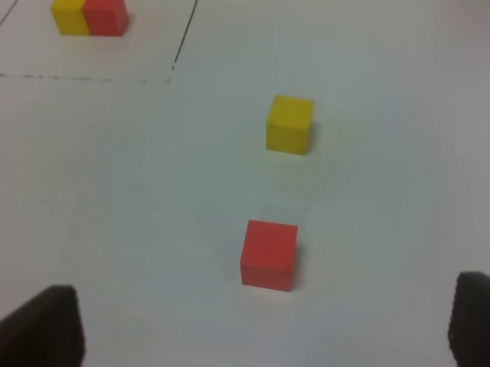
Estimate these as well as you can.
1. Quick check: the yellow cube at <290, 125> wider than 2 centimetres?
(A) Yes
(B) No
(A) Yes
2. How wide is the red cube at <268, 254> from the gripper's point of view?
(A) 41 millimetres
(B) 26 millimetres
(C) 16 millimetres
(A) 41 millimetres
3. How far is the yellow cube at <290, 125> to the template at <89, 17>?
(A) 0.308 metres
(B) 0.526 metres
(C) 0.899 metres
(A) 0.308 metres
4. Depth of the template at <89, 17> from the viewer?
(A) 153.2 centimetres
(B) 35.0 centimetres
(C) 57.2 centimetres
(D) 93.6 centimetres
(C) 57.2 centimetres
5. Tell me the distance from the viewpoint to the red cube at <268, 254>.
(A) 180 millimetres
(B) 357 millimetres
(B) 357 millimetres
